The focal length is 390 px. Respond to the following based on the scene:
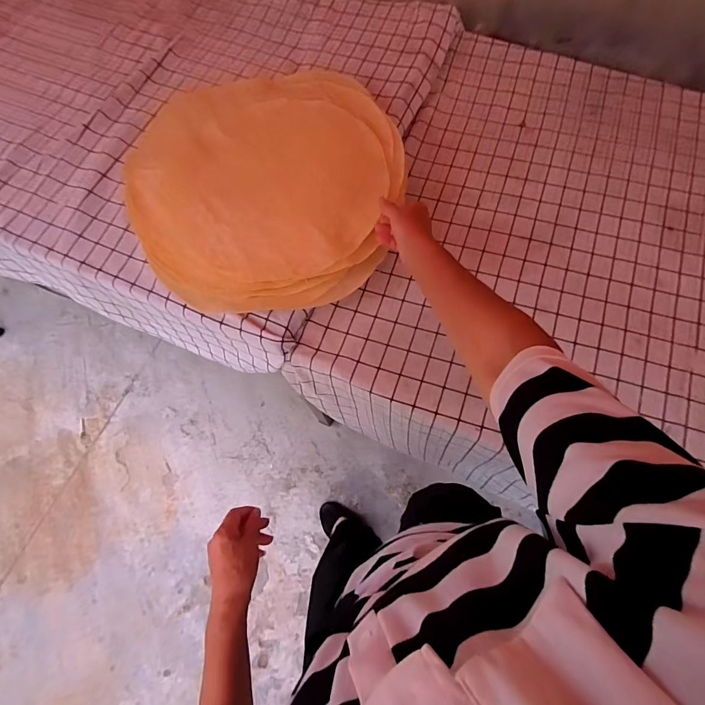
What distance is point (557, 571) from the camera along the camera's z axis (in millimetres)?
196

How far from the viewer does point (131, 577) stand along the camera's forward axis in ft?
3.88

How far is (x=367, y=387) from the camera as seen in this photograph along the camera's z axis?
0.60 meters

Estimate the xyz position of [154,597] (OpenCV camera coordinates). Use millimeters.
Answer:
(-589, 727, 1163)

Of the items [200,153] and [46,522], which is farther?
[46,522]

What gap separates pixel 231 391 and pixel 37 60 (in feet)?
3.13

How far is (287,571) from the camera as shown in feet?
3.84

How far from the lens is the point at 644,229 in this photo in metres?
0.66

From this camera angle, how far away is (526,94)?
2.529 feet

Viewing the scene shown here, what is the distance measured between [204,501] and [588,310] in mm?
1196

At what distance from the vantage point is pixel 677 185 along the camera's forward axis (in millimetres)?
686

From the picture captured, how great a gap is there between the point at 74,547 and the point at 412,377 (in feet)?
4.19

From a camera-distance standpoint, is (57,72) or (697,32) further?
(57,72)

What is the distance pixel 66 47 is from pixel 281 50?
46.2 centimetres

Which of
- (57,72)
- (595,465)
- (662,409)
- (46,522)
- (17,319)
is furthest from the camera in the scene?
(17,319)

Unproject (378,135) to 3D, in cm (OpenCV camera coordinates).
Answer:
(4.3, -36.8, 66.5)

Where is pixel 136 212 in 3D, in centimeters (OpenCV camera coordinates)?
(-35.6, -23.0, 64.7)

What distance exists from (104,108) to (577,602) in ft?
3.35

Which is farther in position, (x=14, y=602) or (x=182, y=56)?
(x=14, y=602)

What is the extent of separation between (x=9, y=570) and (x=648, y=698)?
1667 mm

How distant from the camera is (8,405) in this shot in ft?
4.63

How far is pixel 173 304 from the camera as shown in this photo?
0.62m

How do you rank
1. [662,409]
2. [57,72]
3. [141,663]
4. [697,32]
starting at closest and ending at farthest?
[662,409] < [697,32] < [57,72] < [141,663]
